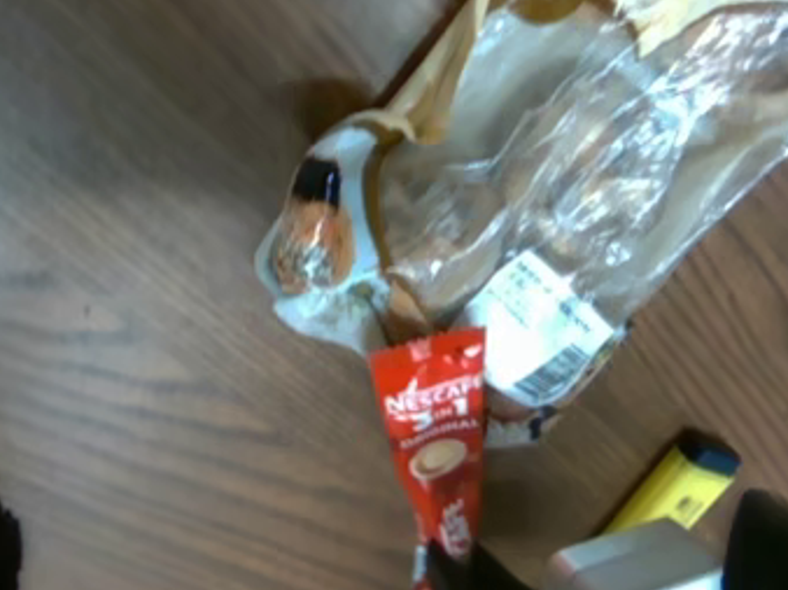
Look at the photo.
> What is the current distance between the fingertips and the snack bag at (749,1)? I need it in centimetres.
16.2
